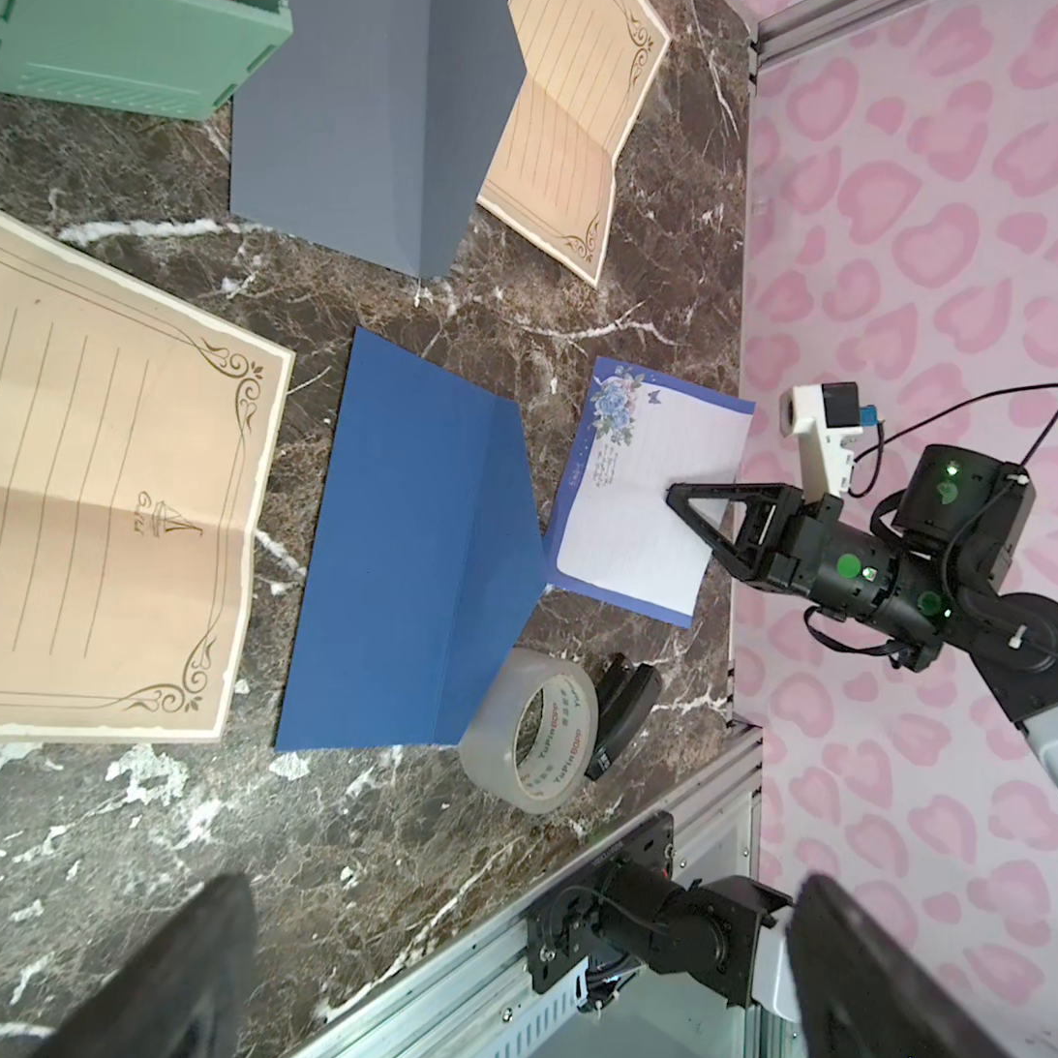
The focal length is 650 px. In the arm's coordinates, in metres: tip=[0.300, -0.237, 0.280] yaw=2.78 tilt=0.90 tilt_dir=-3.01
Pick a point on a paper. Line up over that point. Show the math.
Paper: at (71, 625)
Going straight down, the gripper lands at: (61, 638)
Error right in the picture ≈ 0.004 m
Error up in the picture ≈ 0.005 m
Picture right, in the arm's axes = (cos(yaw), sin(yaw)) = (cos(2.78), sin(2.78)) = (-0.935, 0.354)
Picture up, in the arm's axes = (-sin(yaw), cos(yaw)) = (-0.354, -0.935)
Move = error right × picture right + error up × picture up = 0.004 × (-0.935, 0.354) + 0.005 × (-0.354, -0.935) = (-0.006, -0.003) m
Goal = tip + move = (0.300, -0.237) + (-0.006, -0.003) = (0.294, -0.240) m
Length of the move = √((-0.006)² + (-0.003)²) = 0.007 m
Already lined up (within 0.02 m)? 0.007 < 0.02, so yes
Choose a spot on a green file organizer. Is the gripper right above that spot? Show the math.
Green file organizer: at (76, 32)
Going straight down, the gripper lands at: (61, 638)
Error right in the picture ≈ 0.004 m
Error up in the picture ≈ 0.198 m
Picture right, in the arm's axes = (cos(yaw), sin(yaw)) = (cos(2.78), sin(2.78)) = (-0.935, 0.354)
Picture up, in the arm's axes = (-sin(yaw), cos(yaw)) = (-0.354, -0.935)
Move = error right × picture right + error up × picture up = 0.004 × (-0.935, 0.354) + 0.198 × (-0.354, -0.935) = (-0.074, -0.184) m
Goal = tip + move = (0.300, -0.237) + (-0.074, -0.184) = (0.226, -0.421) m
Length of the move = √((-0.074)² + (-0.184)²) = 0.198 m
Lined up (within 0.02 m)? 0.198 ≥ 0.02, so no
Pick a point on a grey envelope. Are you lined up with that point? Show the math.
Grey envelope: at (374, 109)
Going straight down, the gripper lands at: (61, 638)
Error right in the picture ≈ 0.156 m
Error up in the picture ≈ 0.248 m
Picture right, in the arm's axes = (cos(yaw), sin(yaw)) = (cos(2.78), sin(2.78)) = (-0.935, 0.354)
Picture up, in the arm's axes = (-sin(yaw), cos(yaw)) = (-0.354, -0.935)
Move = error right × picture right + error up × picture up = 0.156 × (-0.935, 0.354) + 0.248 × (-0.354, -0.935) = (-0.234, -0.177) m
Goal = tip + move = (0.300, -0.237) + (-0.234, -0.177) = (0.066, -0.414) m
Length of the move = √((-0.234)² + (-0.177)²) = 0.293 m
Lined up (within 0.02 m)? 0.293 ≥ 0.02, so no
